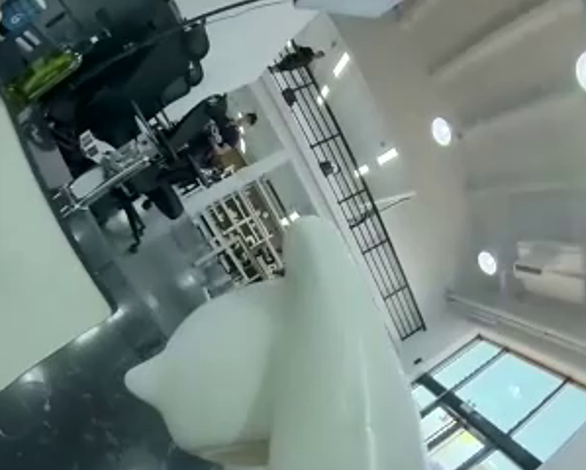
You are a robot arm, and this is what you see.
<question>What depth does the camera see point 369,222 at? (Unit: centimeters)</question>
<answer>627.5 cm</answer>
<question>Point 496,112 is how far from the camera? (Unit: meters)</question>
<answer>4.740 m</answer>
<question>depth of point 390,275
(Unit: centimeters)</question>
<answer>631.3 cm</answer>
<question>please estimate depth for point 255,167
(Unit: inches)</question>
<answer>224.9 in</answer>
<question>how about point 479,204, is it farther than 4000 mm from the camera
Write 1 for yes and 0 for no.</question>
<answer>1</answer>
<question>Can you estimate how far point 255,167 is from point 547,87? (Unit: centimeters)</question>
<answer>507.6 cm</answer>
